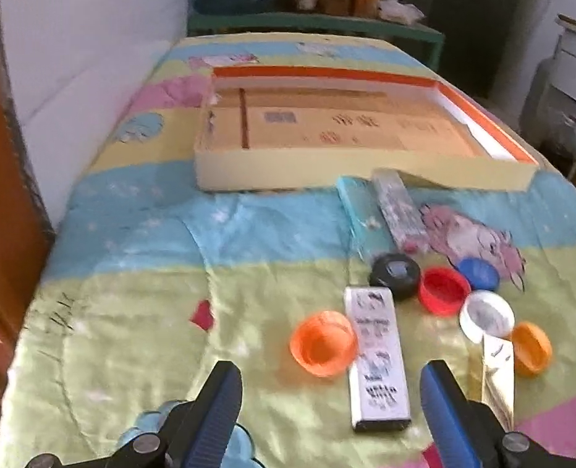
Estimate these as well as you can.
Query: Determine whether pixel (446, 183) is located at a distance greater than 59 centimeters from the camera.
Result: nope
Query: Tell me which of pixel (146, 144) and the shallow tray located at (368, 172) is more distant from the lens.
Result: pixel (146, 144)
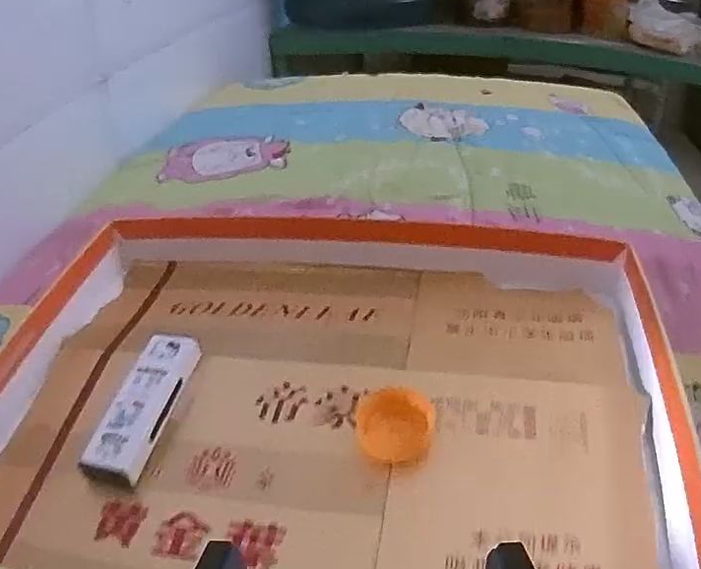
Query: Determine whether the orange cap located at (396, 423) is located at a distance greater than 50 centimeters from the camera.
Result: nope
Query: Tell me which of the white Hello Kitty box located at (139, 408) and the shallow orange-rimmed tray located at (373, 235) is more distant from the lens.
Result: shallow orange-rimmed tray
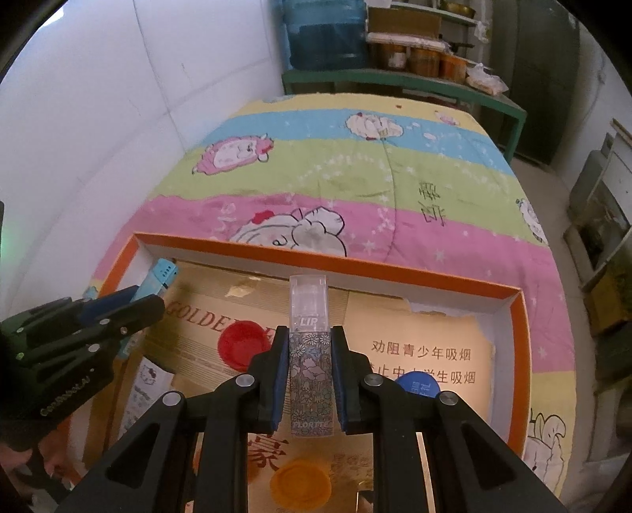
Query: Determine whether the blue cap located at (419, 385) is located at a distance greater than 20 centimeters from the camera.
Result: nope
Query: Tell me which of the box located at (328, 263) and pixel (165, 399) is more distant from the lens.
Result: box located at (328, 263)
